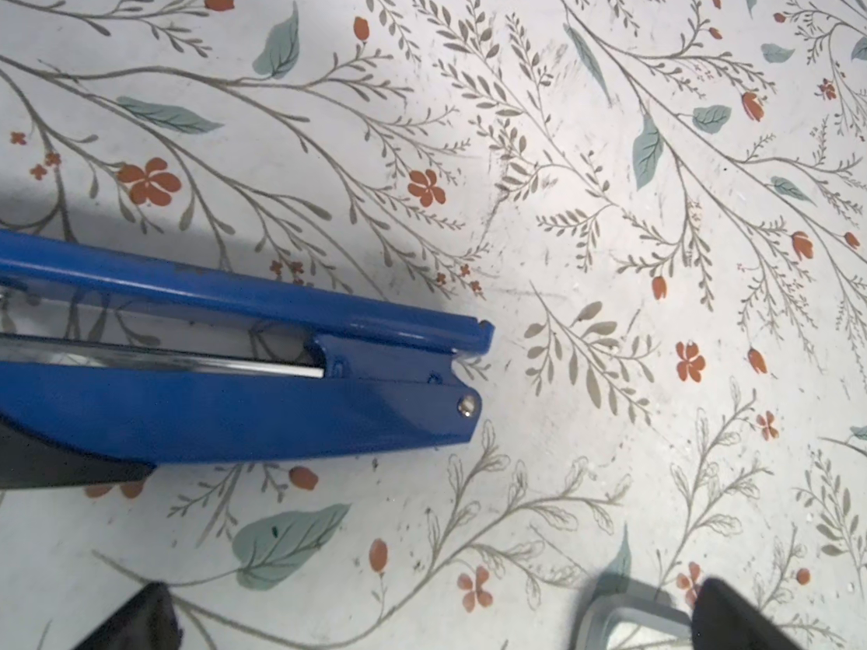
Which direction of camera yaw, left or right, would bring the orange-handled pick closer to the middle of the image?
Answer:
Right.
Is the claim 'the orange-handled pick is not on the left side of the photo' correct?
Answer:
Yes.
